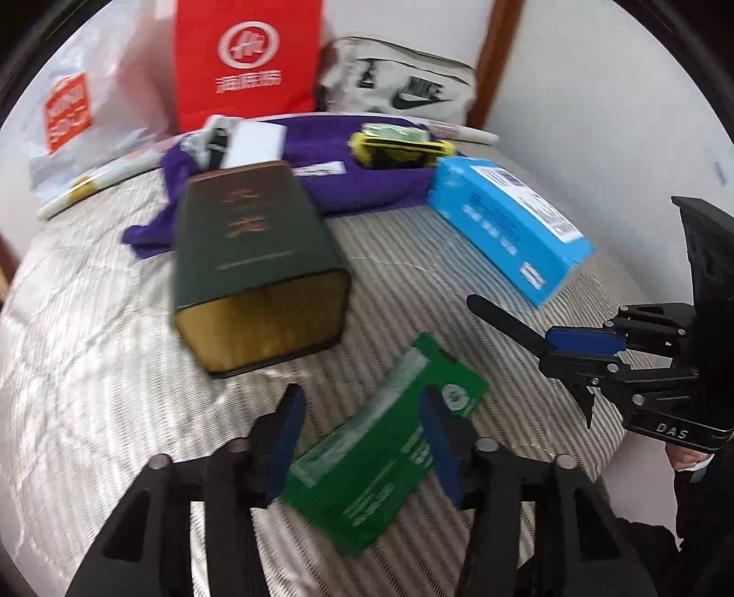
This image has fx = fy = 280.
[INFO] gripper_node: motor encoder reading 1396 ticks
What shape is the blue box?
A long rectangular block.
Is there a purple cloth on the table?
Yes, a purple cloth lies towards the back of the table.
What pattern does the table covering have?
The table covering has a ribbed, striped texture.
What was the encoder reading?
1396 ticks
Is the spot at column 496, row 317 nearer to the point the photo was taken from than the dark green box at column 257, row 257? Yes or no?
No.
